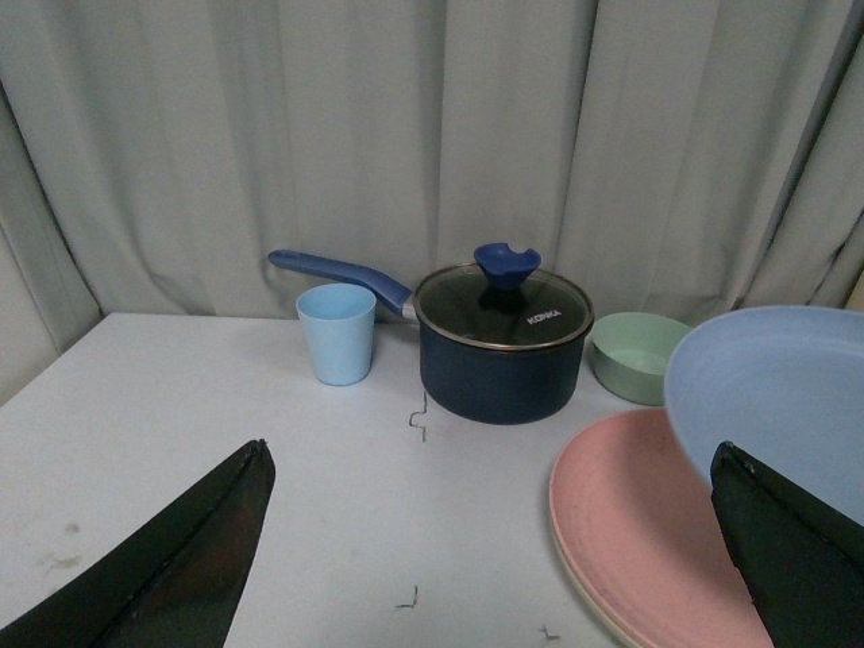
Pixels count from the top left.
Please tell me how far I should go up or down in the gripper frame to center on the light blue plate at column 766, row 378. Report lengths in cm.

Down by 14.4 cm

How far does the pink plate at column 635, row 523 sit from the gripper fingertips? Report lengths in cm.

34.6 cm

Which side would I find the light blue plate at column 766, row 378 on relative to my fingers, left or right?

Right

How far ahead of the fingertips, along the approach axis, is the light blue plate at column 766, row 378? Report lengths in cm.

22.7 cm

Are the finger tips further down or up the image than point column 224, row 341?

Down

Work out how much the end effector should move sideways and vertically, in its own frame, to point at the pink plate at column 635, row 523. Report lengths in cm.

Right by 14.1 cm; down by 24.9 cm

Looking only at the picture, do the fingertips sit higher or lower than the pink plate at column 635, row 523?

Higher

